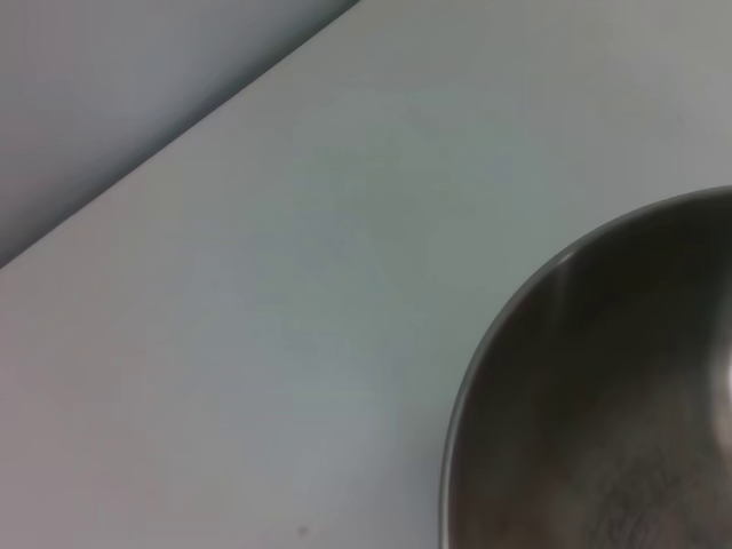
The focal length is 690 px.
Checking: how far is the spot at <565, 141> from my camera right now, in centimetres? 35.5 centimetres.
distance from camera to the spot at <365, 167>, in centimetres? 35.9 centimetres.
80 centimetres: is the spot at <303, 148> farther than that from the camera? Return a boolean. False
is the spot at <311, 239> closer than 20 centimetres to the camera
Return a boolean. False
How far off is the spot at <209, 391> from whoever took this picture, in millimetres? 297 millimetres.
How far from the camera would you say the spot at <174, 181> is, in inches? 14.4 inches.
